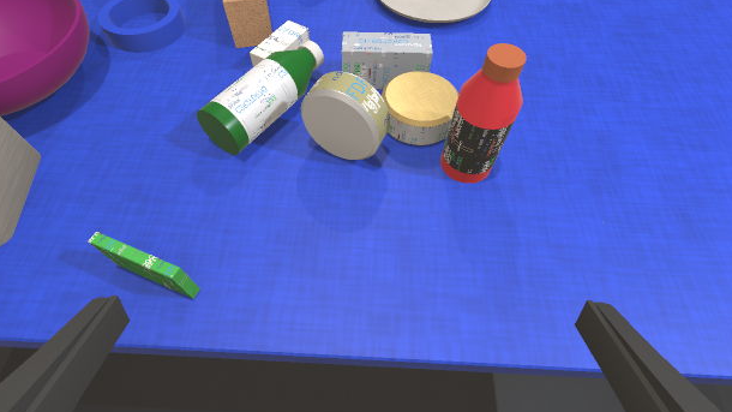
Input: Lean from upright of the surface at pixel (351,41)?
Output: Roughly 90°.
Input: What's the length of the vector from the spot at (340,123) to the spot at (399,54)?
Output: Roughly 5.0 in.
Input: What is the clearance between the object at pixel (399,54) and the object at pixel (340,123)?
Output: Roughly 2.6 in.
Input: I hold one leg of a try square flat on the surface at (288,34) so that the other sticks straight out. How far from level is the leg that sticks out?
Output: Roughly 89°.
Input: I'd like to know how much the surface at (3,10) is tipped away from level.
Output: Roughly 50°.
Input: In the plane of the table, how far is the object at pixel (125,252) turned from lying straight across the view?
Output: Roughly 23°.
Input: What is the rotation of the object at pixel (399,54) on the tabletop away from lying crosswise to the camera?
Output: Roughly 0°.
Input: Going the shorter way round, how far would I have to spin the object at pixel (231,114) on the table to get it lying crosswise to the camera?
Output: Roughly 56°.
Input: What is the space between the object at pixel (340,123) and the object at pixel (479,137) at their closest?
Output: Roughly 2.3 in.
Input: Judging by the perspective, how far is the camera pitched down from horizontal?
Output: Roughly 56°.
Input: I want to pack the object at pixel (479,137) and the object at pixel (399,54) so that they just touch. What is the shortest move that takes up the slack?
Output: Roughly 3.6 in.
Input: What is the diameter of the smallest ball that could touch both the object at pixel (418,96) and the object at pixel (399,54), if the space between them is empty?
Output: Roughly 0.3 in.
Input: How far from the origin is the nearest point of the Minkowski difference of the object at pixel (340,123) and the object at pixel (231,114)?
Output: Roughly 1.3 in.
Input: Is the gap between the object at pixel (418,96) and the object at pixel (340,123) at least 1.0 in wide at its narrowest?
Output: No.
